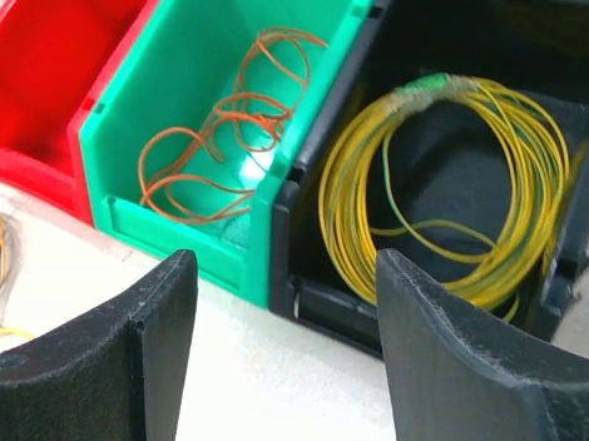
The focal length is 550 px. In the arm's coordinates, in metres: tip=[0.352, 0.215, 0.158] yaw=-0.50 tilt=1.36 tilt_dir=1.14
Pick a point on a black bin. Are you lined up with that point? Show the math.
Black bin: at (552, 38)
Spot straight below the gripper: (366, 341)
Offset right in the image ≈ 0.103 m
Offset up in the image ≈ 0.134 m
Image right, in the arm's axes = (cos(yaw), sin(yaw)) = (cos(-0.50), sin(-0.50)) = (0.878, -0.479)
Image up, in the arm's axes = (-sin(yaw), cos(yaw)) = (0.479, 0.878)
Move = offset right × image right + offset up × image up = 0.103 × (0.878, -0.479) + 0.134 × (0.479, 0.878) = (0.155, 0.068) m
Target = tip + move = (0.352, 0.215) + (0.155, 0.068) = (0.507, 0.283) m
Length of the move = √(0.155² + 0.068²) = 0.169 m
Lined up (within 0.02 m)? 0.169 ≥ 0.02, so no
